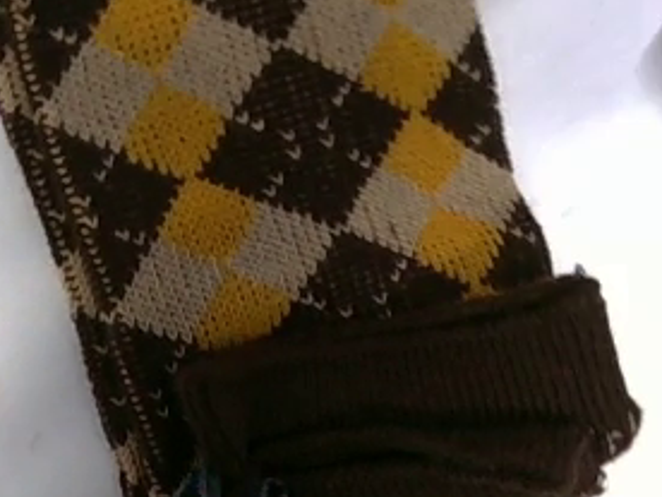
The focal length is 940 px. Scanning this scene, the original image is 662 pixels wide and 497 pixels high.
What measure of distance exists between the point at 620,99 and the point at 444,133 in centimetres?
4.6

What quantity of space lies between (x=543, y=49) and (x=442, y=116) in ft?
0.104

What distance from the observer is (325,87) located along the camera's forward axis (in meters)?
0.152

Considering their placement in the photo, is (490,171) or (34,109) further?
(490,171)

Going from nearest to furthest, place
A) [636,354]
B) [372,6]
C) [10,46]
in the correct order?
[10,46] → [372,6] → [636,354]

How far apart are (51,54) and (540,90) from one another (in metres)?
0.090

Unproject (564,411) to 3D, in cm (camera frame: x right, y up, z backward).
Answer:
(3.8, -2.7, -15.2)

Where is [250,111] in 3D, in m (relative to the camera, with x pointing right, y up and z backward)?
(-0.012, 0.020, -0.146)

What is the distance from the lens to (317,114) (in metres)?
0.151

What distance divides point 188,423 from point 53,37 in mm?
59

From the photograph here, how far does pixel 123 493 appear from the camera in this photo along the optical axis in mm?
146

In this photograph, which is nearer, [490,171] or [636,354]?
[490,171]

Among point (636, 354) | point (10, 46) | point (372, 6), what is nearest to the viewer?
point (10, 46)

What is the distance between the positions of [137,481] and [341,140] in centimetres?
6.3

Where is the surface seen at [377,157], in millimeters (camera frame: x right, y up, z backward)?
(7, 14, -156)

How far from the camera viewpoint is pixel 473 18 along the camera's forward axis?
0.165 m

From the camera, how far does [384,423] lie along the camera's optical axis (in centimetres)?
14.7

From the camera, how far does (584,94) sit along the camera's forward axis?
0.606 feet

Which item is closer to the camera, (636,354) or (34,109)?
(34,109)

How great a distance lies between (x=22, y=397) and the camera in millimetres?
141

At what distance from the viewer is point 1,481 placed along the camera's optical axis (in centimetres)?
13.9

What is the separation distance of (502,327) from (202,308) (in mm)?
48

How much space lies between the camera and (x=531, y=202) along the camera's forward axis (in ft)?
0.591
